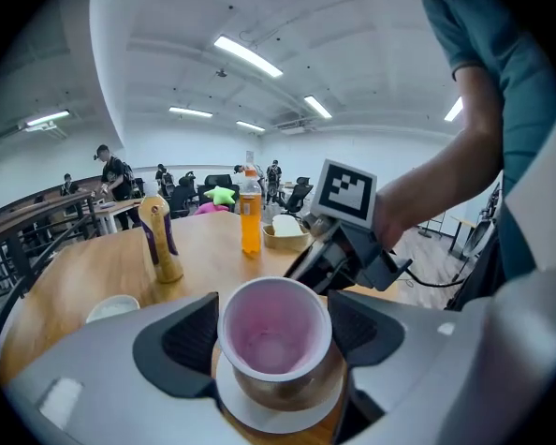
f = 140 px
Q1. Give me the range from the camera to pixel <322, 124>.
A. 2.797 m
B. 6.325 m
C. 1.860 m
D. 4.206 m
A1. D

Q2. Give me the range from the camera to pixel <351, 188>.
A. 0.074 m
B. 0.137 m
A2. B

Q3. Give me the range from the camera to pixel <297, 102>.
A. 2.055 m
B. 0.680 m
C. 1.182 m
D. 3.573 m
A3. D

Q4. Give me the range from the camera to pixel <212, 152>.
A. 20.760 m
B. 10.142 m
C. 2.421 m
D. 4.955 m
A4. D

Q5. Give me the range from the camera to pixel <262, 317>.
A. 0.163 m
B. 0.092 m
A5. B

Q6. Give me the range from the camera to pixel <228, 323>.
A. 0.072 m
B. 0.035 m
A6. A

